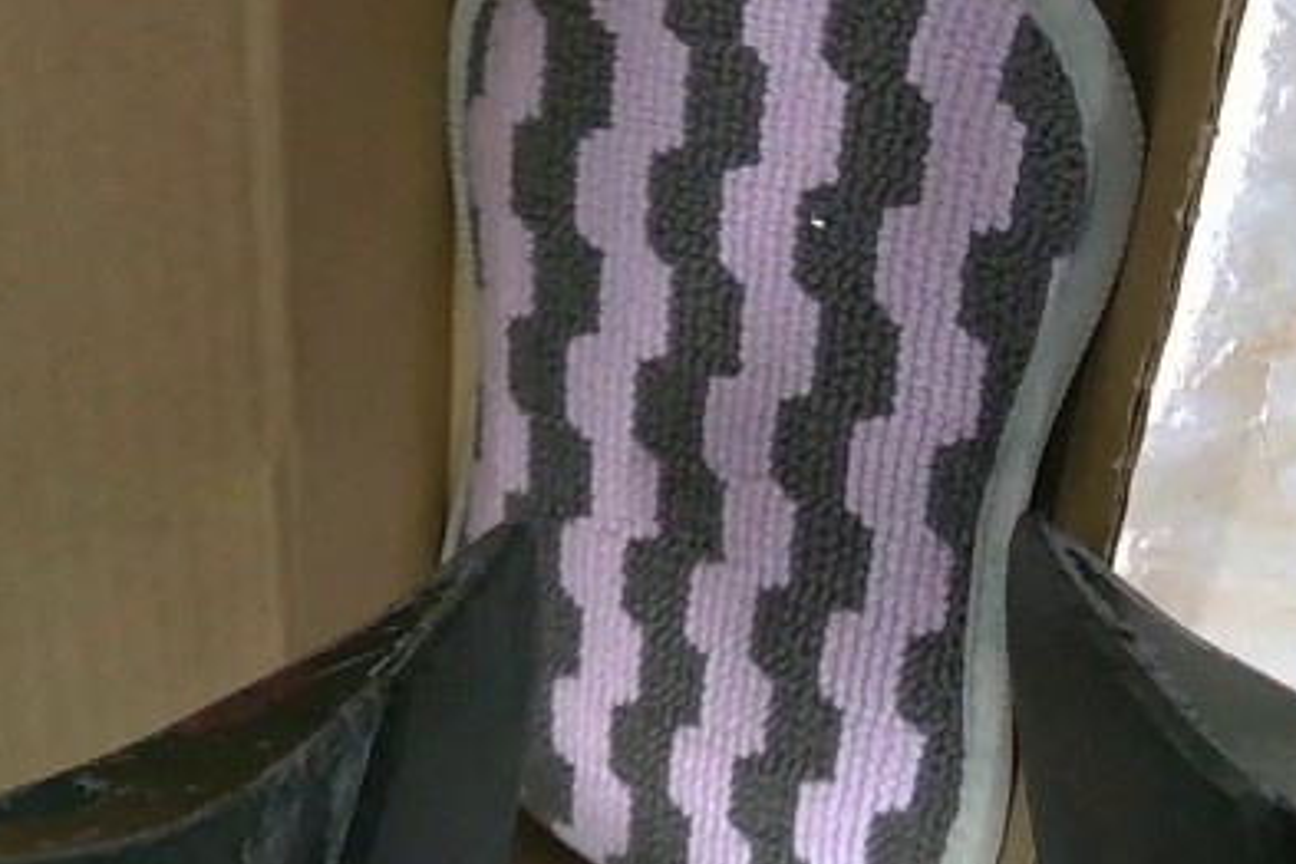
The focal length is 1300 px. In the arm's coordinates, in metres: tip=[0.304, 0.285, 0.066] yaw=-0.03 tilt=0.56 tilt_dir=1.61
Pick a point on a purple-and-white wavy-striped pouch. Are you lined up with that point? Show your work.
Purple-and-white wavy-striped pouch: at (763, 364)
Spot straight below the gripper: (783, 511)
Gap right in the image ≈ -0.003 m
Gap up in the image ≈ 0.018 m
Image right, in the arm's axes = (cos(yaw), sin(yaw)) = (cos(-0.03), sin(-0.03)) = (1.000, -0.030)
Image up, in the arm's axes = (-sin(yaw), cos(yaw)) = (0.030, 1.000)
Move = gap right × image right + gap up × image up = -0.003 × (1.000, -0.030) + 0.018 × (0.030, 1.000) = (-0.002, 0.018) m
Goal = tip + move = (0.304, 0.285) + (-0.002, 0.018) = (0.302, 0.303) m
Length of the move = √((-0.002)² + 0.018²) = 0.018 m
Lined up (within 0.02 m)? 0.018 < 0.02, so yes
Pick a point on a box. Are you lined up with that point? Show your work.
Box: at (120, 166)
Spot straight below the gripper: (783, 511)
Gap right in the image ≈ -0.064 m
Gap up in the image ≈ 0.045 m
Image right, in the arm's axes = (cos(yaw), sin(yaw)) = (cos(-0.03), sin(-0.03)) = (1.000, -0.030)
Image up, in the arm's axes = (-sin(yaw), cos(yaw)) = (0.030, 1.000)
Move = gap right × image right + gap up × image up = -0.064 × (1.000, -0.030) + 0.045 × (0.030, 1.000) = (-0.063, 0.047) m
Goal = tip + move = (0.304, 0.285) + (-0.063, 0.047) = (0.241, 0.332) m
Length of the move = √((-0.063)² + 0.047²) = 0.079 m
Lined up (within 0.02 m)? 0.079 ≥ 0.02, so no
